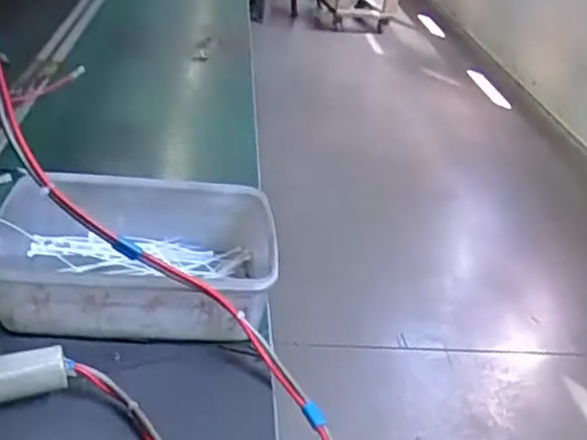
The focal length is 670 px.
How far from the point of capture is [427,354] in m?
1.713

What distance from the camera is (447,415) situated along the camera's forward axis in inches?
60.02

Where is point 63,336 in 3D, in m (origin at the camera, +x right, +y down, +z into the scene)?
(-0.180, 0.091, 0.524)

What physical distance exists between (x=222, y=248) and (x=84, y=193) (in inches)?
5.54

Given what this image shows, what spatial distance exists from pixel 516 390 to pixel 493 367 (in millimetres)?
91

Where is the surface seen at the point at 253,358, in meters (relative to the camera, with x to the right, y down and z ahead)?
(-0.032, 0.110, 0.533)

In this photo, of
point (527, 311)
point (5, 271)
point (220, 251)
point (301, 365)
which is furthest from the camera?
point (527, 311)

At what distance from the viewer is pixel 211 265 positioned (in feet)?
2.031

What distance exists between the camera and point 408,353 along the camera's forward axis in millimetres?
1700

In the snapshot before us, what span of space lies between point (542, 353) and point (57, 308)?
5.077 feet

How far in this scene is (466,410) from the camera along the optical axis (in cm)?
154.8

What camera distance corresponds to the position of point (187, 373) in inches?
20.37

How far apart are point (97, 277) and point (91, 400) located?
0.088 metres

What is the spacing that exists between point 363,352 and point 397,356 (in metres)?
0.093

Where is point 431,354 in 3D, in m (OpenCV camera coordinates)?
(0.350, 0.342, 1.716)

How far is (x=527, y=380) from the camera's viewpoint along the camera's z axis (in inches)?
65.71

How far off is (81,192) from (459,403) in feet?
3.919

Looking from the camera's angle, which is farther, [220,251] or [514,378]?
[514,378]

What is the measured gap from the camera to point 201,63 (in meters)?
1.271

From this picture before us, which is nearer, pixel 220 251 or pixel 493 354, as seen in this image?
pixel 220 251

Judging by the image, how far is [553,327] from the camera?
1.887 metres

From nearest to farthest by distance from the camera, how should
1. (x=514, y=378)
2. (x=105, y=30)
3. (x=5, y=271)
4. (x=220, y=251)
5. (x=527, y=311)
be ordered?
(x=5, y=271), (x=220, y=251), (x=105, y=30), (x=514, y=378), (x=527, y=311)

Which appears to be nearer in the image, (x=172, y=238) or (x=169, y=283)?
(x=169, y=283)
